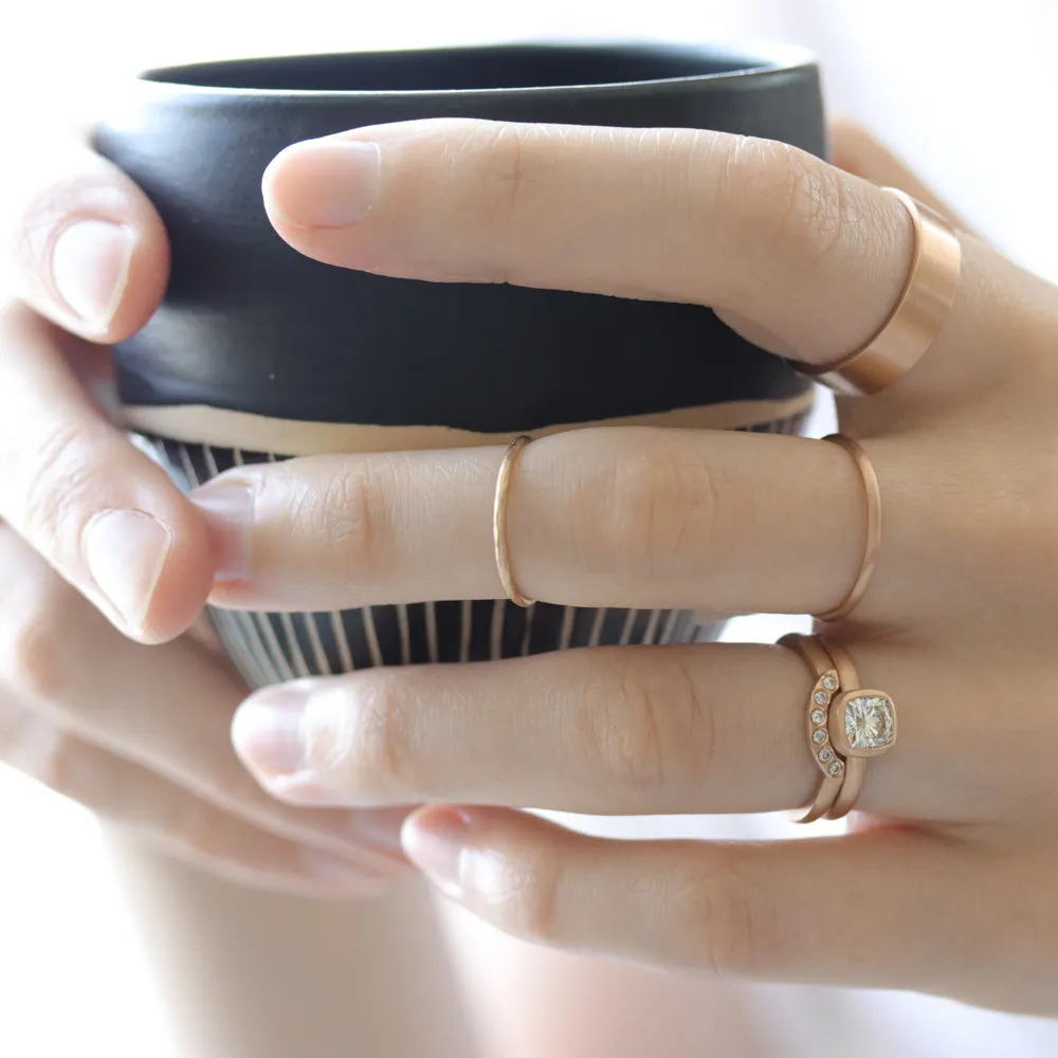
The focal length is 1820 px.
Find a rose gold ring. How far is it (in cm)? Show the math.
Position in the image: (907, 312)
Endpoints: (856, 395), (951, 227)
Span in the image = sqrt((951 - 856)**2 + (395 - 227)**2) = 193 px
True span ~ 2.1 cm
Distance = focal length * true span / span in the image = 1820 * 2.1 / 193 = 19.8 cm
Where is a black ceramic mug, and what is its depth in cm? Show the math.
Position in the image: (418, 340)
Endpoints: (116, 366), (820, 149)
Span in the image = sqrt((820 - 116)**2 + (366 - 149)**2) = 737 px
True span ~ 7.8 cm
Distance = focal length * true span / span in the image = 1820 * 7.8 / 737 = 19.3 cm
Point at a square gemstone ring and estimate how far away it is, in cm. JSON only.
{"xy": [862, 723], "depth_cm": 20.3}
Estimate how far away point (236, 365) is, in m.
0.193
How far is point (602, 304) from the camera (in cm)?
18.8
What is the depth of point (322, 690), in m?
0.214
